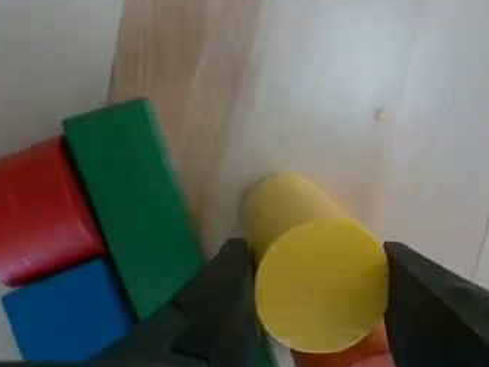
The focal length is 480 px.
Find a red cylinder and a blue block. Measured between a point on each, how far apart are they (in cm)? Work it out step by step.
Red cylinder: pixel (22, 211), depth ≈ 12.6 cm
Blue block: pixel (68, 311), depth ≈ 13.0 cm
Difference in the image plane ≈ 3.0 cm
Depth difference = 13.0 − 12.6 = 0.4 cm
Straight-line distance = √(difference in the image plane² + depth difference²) = √(3.0² + 0.4²) = 3.0 cm
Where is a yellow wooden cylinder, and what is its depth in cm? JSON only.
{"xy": [320, 285], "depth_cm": 9.7}
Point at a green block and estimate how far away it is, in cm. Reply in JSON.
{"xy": [114, 137], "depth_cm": 13.2}
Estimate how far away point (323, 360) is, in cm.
11.1
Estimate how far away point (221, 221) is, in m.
0.15
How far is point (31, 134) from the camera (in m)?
0.14
